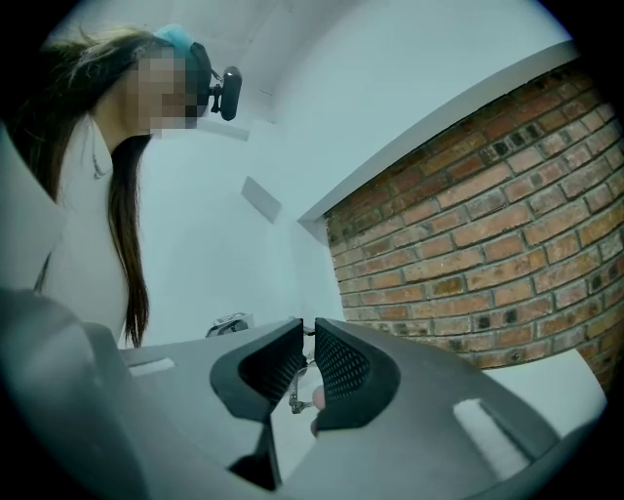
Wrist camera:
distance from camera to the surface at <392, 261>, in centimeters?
Maybe 46.8 cm.
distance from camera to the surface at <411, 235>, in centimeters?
Maybe 41.7 cm.
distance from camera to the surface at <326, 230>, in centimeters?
Maybe 74.7 cm.
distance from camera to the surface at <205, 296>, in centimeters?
Maybe 49.4 cm.
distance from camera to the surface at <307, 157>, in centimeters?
Maybe 57.9 cm.
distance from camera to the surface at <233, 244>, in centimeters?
Maybe 60.8 cm.
